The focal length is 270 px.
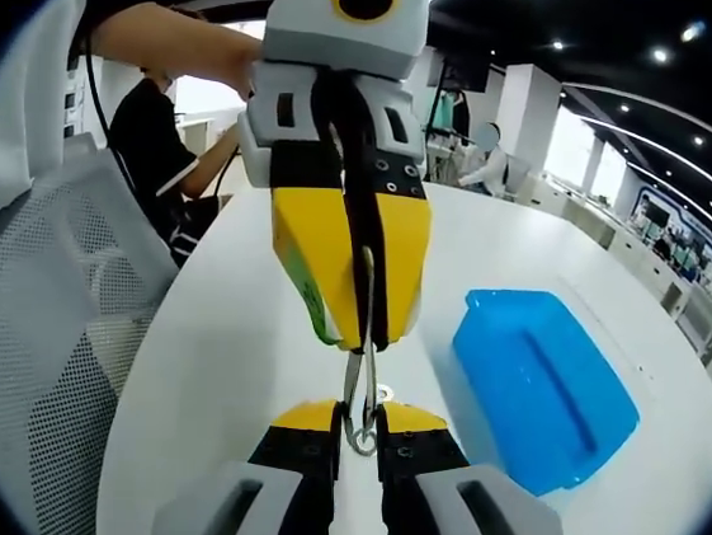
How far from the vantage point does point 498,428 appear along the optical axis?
14.4cm

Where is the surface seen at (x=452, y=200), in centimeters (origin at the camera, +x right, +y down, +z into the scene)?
(24.0, -17.1, 63.1)

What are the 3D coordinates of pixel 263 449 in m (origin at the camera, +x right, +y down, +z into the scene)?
(-0.028, 0.053, 0.063)

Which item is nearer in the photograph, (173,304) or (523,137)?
(173,304)

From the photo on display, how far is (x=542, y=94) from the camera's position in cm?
276.3

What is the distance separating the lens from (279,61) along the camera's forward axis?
0.322 feet

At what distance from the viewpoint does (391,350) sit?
0.207 m

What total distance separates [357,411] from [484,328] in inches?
4.21

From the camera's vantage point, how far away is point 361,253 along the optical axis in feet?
0.267

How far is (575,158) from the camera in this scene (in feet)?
11.708

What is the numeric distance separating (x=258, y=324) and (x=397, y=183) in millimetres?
169

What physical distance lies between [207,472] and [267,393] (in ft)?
0.226

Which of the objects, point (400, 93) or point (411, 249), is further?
point (400, 93)

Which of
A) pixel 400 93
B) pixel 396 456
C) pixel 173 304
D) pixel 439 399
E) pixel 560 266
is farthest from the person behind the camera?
pixel 560 266

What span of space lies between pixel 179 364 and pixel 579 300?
0.528 m

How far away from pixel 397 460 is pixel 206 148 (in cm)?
431.8

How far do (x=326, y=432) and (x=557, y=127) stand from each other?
557.2cm

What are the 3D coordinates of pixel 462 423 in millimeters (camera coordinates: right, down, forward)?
(75, 109, 155)

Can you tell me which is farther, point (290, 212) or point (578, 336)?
point (578, 336)

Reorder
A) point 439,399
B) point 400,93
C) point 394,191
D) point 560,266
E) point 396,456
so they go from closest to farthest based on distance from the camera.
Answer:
point 396,456 → point 394,191 → point 400,93 → point 439,399 → point 560,266

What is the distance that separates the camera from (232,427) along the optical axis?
13.0 cm

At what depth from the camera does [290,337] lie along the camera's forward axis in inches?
7.95

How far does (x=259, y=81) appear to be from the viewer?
0.297ft
